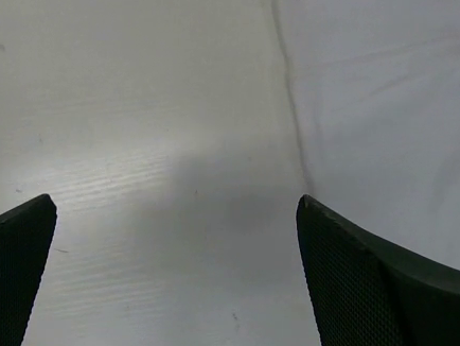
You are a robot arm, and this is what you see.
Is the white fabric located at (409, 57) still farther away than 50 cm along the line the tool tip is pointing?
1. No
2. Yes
1
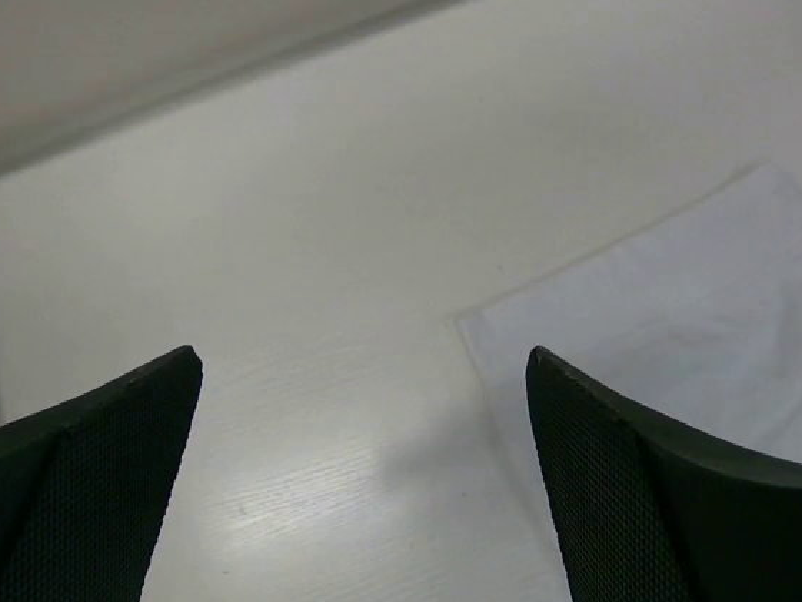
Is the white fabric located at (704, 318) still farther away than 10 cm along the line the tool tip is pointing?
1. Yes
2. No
1
